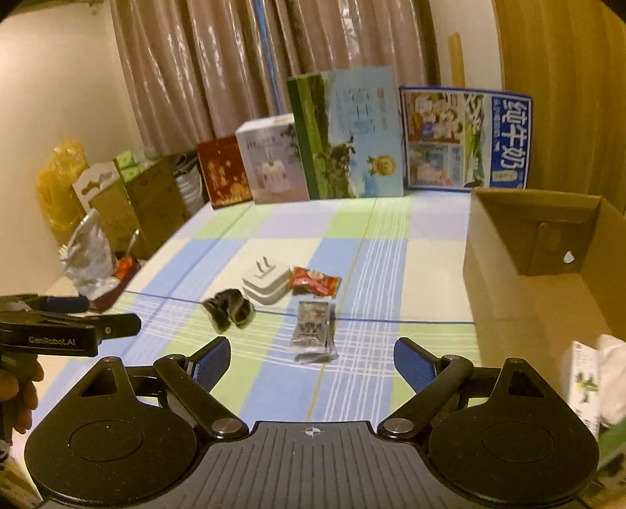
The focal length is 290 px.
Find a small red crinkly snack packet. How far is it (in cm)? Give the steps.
Location: (322, 285)
Edges: (291, 275), (337, 288)
Span in pixels = √((337 - 291)² + (288 - 275)²) = 48 px
Physical span ≈ 6.6 cm
Distance = focal length × physical span / span in pixels = 290 × 6.6 / 48 = 39.9 cm
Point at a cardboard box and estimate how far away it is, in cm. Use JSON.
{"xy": [544, 269], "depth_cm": 32.0}
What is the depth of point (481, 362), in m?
0.26
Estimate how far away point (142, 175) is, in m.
1.09
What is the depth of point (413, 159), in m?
0.56
